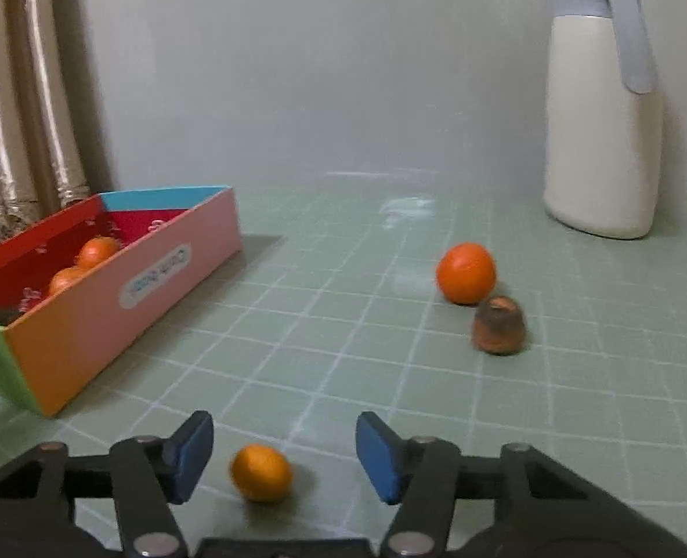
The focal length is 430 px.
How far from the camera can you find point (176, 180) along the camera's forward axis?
0.67 meters

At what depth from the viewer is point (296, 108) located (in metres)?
0.55

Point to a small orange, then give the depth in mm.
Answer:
(261,473), 132 mm

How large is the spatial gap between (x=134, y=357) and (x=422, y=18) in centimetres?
47.6

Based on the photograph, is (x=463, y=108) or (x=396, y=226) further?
(x=463, y=108)

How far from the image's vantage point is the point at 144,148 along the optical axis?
0.67 meters

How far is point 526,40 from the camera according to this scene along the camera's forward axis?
415 mm

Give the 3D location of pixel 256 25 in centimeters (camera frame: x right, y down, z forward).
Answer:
(-10.7, -35.5, 51.6)

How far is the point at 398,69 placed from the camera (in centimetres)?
48.6

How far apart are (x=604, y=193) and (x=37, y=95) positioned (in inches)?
34.48

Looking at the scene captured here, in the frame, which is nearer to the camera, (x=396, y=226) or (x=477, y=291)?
(x=477, y=291)

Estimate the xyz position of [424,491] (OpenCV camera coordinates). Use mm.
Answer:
(16, 38, 70)

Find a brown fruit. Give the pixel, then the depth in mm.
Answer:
(499,325), 203 mm

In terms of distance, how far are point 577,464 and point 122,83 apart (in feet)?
2.60

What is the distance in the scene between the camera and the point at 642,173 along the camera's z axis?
32.1cm

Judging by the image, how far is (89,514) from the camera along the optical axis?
0.411ft

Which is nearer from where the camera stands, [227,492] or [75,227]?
[227,492]

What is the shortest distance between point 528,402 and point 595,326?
0.09m

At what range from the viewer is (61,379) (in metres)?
0.18
